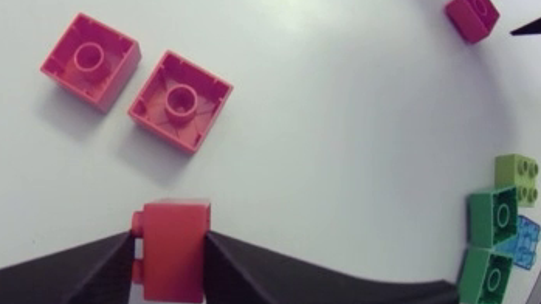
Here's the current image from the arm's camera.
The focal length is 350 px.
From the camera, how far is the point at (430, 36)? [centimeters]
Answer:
20.2
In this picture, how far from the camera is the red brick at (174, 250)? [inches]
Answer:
3.9
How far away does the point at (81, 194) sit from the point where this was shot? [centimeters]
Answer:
14.0
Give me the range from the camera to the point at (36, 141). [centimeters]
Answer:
13.7
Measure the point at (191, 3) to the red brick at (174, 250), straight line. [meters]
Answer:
0.123
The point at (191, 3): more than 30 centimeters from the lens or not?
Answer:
No
